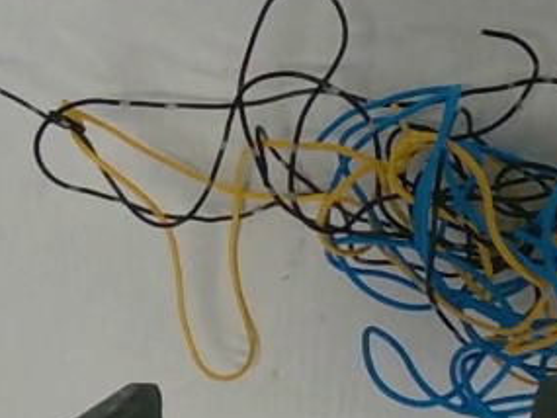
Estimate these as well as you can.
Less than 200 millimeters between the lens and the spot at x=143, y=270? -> no
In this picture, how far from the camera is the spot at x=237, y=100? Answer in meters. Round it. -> 0.27 meters
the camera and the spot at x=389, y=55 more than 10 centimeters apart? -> yes
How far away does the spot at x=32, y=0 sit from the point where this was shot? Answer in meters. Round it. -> 0.29 meters
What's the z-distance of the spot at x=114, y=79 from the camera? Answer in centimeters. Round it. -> 29 centimeters
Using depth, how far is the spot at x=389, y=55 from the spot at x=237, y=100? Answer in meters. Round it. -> 0.05 meters
